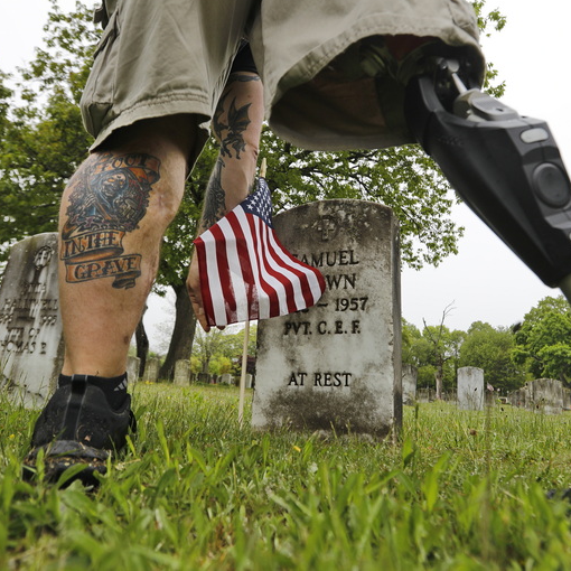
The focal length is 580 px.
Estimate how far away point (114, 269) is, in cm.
76.7
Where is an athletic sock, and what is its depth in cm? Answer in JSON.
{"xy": [105, 386], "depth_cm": 73.6}
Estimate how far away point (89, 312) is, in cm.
74.5
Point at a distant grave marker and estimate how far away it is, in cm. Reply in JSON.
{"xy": [337, 328], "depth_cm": 184.5}
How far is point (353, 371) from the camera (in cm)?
178.7
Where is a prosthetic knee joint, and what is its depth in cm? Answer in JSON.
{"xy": [508, 179], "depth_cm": 62.6}
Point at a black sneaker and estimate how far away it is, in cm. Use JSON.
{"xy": [77, 432], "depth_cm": 69.6}
